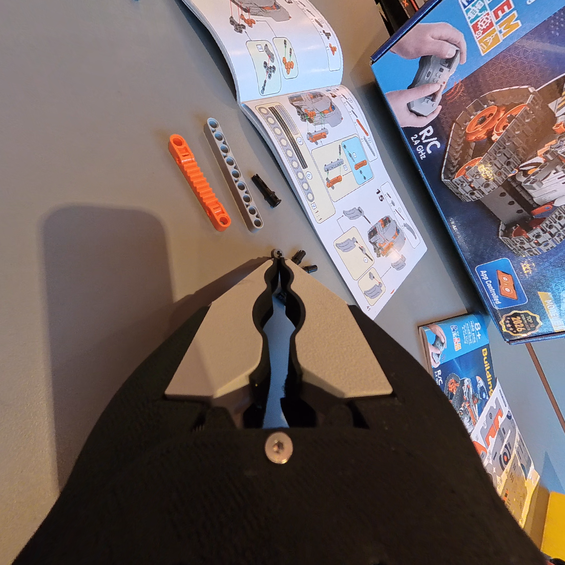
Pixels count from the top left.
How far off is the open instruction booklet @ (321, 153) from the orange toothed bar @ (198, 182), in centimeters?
10 cm
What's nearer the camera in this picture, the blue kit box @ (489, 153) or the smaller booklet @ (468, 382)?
the blue kit box
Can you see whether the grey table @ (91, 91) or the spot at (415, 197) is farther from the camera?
the spot at (415, 197)
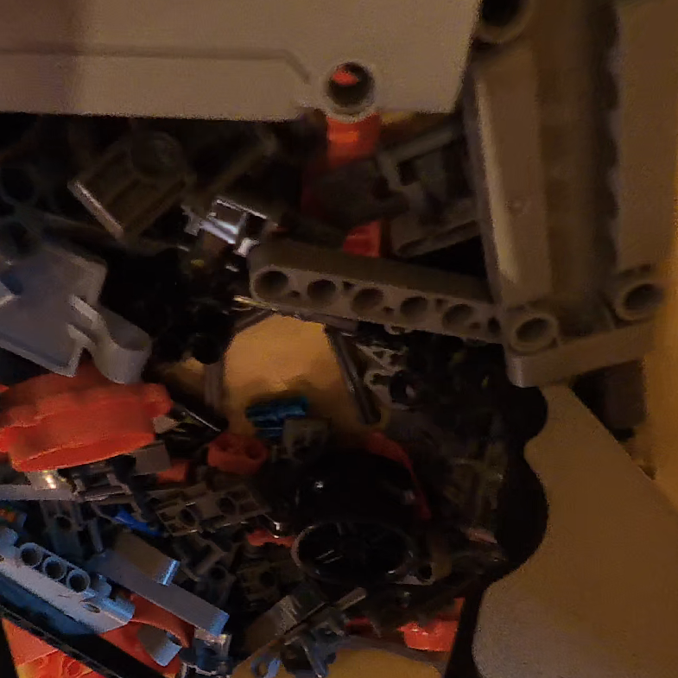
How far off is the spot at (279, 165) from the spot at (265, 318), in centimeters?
4 cm
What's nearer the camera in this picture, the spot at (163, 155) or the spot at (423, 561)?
the spot at (163, 155)
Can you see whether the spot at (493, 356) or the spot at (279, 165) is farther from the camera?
the spot at (493, 356)
